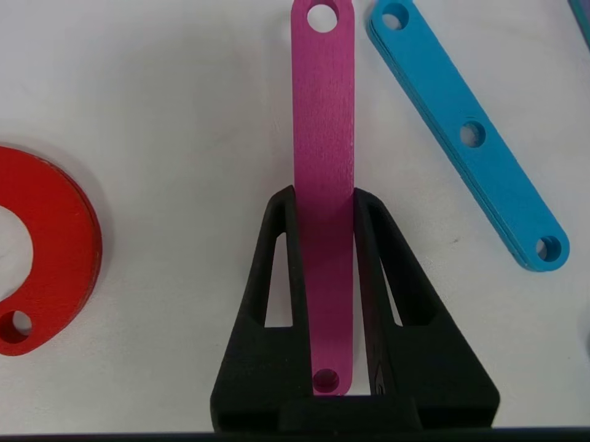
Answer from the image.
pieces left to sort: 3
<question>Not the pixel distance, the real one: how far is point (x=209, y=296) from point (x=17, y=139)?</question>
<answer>That's roughly 3.3 inches.</answer>
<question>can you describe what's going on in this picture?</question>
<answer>a black gripper has a long pink strip with holes at its ends between its fingers, over a pale surface. a blue strip with three holes lies to the right, and a red rounded piece with holes is partly in view on the left.</answer>
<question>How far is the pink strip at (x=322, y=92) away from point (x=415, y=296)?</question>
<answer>roughly 2.5 inches</answer>
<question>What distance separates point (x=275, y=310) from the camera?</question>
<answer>About 5.5 inches.</answer>
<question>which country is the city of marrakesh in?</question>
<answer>marrakesh is in morocco.</answer>
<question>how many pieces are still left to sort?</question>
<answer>there are 3 pieces left to sort.</answer>
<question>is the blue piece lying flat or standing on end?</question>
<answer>lying flat</answer>
